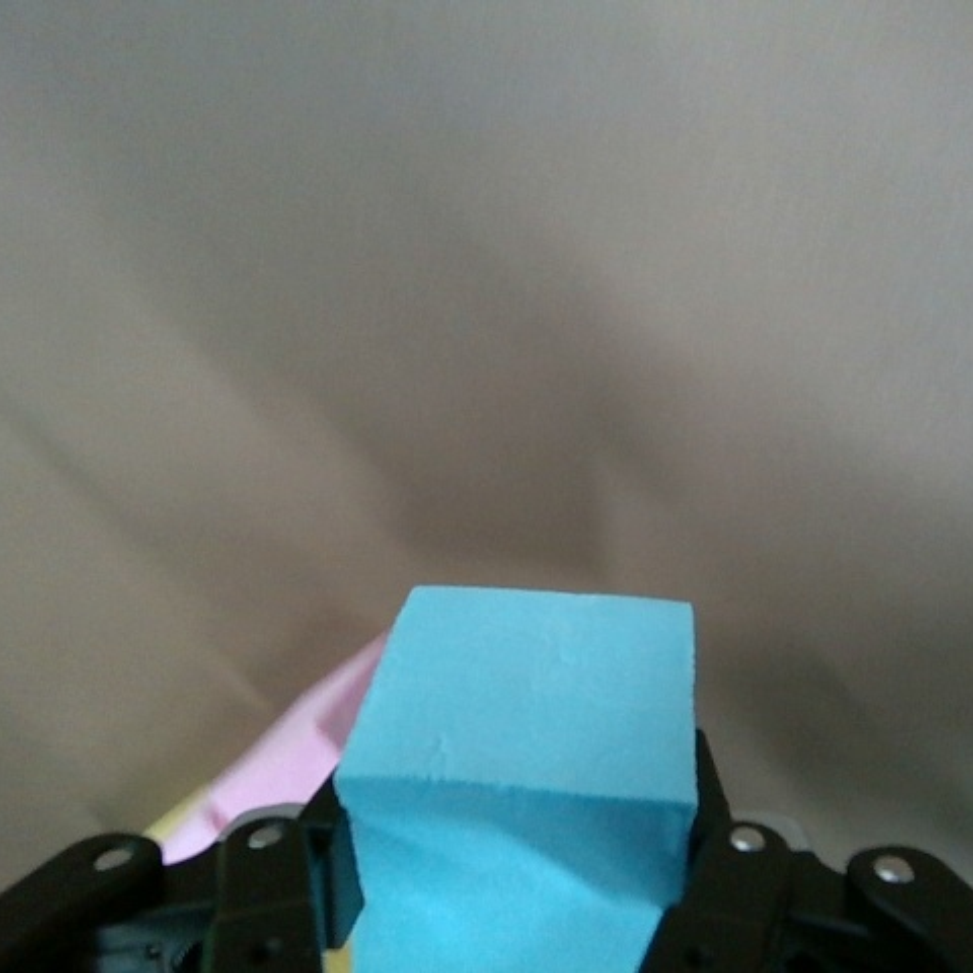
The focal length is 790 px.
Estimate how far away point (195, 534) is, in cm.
30.8
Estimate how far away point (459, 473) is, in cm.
27.4
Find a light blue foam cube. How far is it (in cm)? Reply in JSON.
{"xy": [515, 779], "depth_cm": 12.7}
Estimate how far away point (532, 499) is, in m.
0.27
